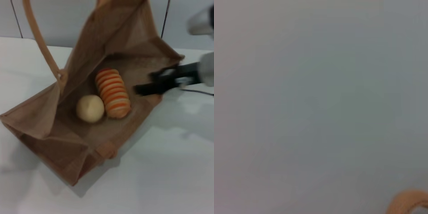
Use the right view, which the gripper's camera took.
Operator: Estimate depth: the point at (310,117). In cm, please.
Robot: 32.5
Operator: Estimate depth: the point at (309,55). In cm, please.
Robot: 30.1
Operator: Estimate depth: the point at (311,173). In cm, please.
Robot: 35.2
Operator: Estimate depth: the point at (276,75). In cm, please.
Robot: 28.8
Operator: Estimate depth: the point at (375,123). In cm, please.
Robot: 38.4
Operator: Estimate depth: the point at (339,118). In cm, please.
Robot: 34.9
